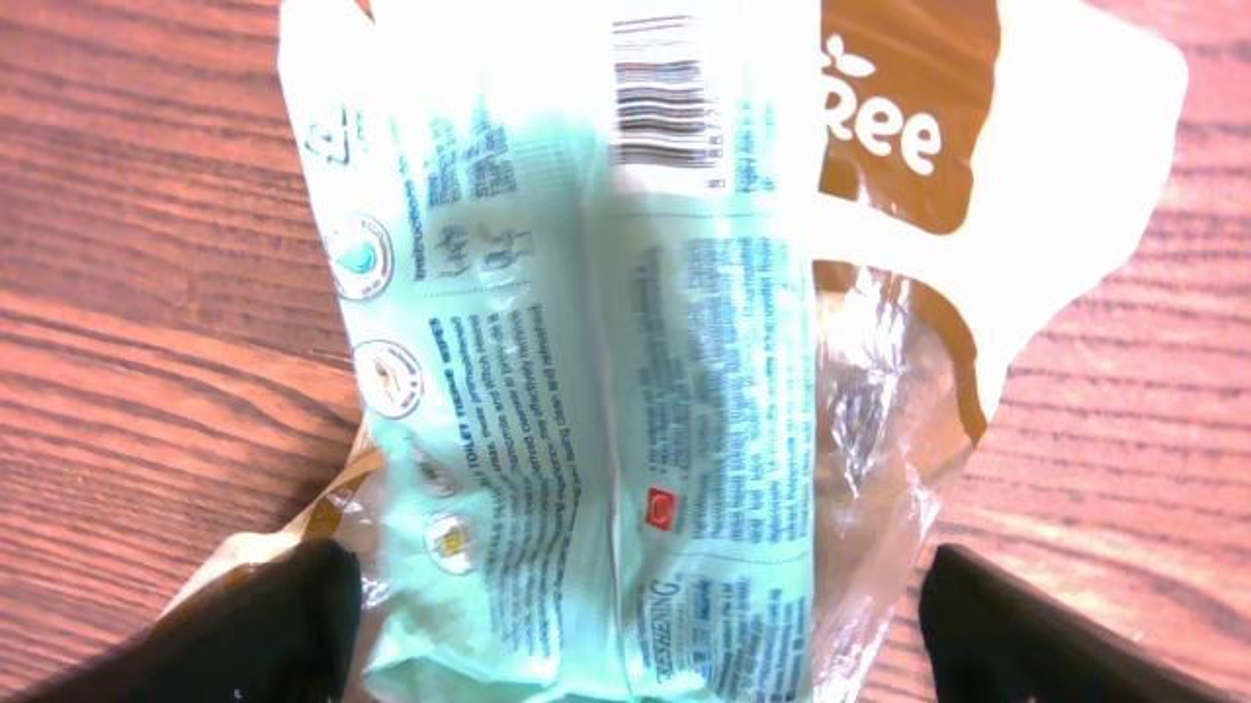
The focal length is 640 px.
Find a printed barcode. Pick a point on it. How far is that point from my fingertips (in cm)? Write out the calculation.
Where the fingertips would meet: pixel (621, 577), depth ≈ 9.5 cm
Printed barcode: pixel (671, 135), depth ≈ 7.6 cm
Ahead = object depth − fingertip depth = 7.6 − 9.5 = -1.9 cm
Right of the fingertips ≈ 0.6 cm
Down from the fingertips ≈ -6.0 cm
Total distance = √(ahead² + right² + down²) = √((-1.9)² + 0.6² + (-6.0)²) = 6.3 cm
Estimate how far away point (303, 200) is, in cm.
14.2
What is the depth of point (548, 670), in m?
0.100
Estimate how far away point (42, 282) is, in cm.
14.9
